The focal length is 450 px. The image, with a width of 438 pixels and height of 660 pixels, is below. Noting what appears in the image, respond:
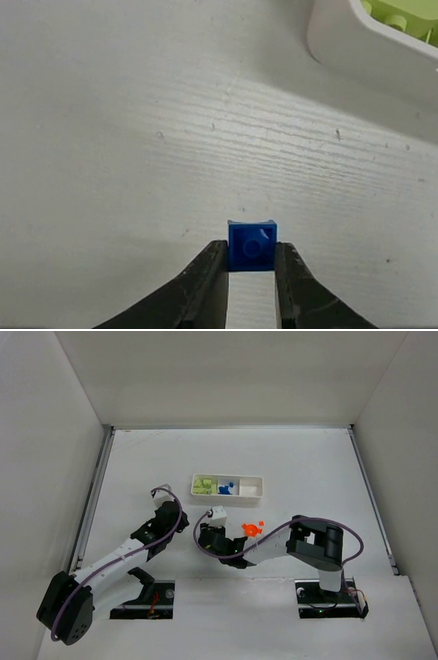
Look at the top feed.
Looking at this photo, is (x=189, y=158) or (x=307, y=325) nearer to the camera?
(x=307, y=325)

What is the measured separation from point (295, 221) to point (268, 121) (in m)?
0.051

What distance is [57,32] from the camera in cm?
20.2

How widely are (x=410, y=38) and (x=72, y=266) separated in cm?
16.6

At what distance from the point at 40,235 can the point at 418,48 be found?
0.170 meters

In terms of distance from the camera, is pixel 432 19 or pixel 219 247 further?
pixel 432 19

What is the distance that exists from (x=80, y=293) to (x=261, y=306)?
0.082 metres

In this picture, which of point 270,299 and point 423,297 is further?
point 423,297

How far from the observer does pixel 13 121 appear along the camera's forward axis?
7.67 inches

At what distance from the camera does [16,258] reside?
0.624 feet

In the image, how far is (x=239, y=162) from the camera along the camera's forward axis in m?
0.215

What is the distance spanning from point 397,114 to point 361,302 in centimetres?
10.3

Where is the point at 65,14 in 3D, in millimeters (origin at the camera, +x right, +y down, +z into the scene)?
(-63, -62, 203)

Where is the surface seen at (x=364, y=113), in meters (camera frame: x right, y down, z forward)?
(0.076, -0.027, 0.232)

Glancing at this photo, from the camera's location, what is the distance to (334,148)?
0.744 feet

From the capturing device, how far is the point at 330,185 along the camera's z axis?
0.737 feet

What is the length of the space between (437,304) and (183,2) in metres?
0.206

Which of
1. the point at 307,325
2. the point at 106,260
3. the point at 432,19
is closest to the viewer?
the point at 307,325

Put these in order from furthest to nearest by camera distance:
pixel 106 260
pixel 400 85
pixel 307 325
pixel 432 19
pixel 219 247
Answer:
pixel 400 85 > pixel 106 260 > pixel 432 19 > pixel 219 247 > pixel 307 325

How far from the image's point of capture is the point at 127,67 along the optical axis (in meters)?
0.207

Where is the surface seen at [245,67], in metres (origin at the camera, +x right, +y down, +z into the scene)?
(0.013, -0.046, 0.219)

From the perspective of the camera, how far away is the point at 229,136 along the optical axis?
0.215 meters

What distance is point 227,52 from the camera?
0.218 metres
